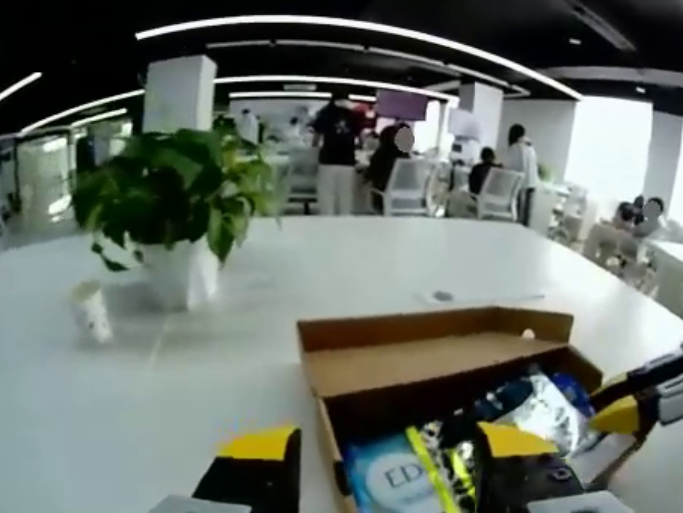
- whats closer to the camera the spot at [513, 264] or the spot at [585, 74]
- the spot at [513, 264]
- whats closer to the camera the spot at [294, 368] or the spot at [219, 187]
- the spot at [294, 368]
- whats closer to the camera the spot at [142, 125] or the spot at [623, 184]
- the spot at [623, 184]
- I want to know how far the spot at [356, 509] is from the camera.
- approximately 0.147 metres
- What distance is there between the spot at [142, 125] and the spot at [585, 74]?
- approximately 7.259 metres
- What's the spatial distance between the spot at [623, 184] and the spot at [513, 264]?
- approximately 4.852 metres
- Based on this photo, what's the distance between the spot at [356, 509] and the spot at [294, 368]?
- approximately 0.253 metres
